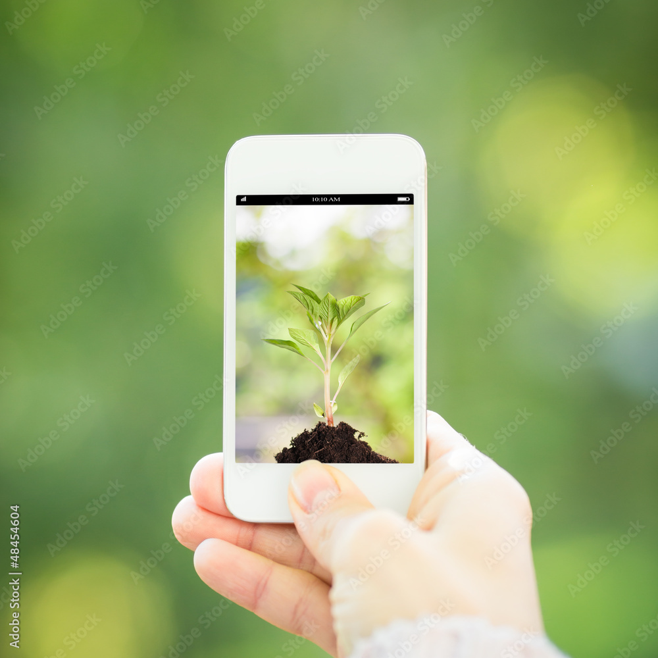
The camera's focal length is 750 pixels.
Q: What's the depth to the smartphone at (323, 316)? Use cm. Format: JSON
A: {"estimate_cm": 22.5}
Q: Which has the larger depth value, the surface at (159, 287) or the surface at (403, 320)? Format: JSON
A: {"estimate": "surface at (159, 287)"}
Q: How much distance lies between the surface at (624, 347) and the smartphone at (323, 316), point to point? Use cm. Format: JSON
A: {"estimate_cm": 13.5}
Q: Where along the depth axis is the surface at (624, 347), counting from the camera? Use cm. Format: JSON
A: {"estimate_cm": 29.2}
